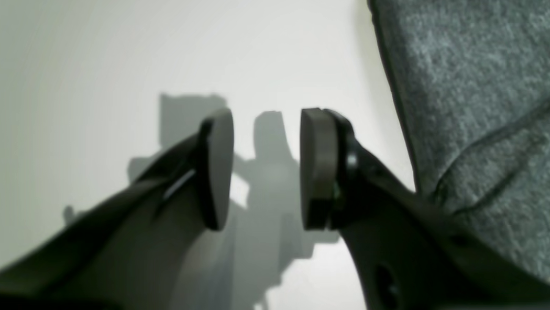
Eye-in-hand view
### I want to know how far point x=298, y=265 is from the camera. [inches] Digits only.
6.6

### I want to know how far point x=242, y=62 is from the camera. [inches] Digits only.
6.8

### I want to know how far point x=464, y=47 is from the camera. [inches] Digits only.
6.5

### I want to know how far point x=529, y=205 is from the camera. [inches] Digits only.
6.0

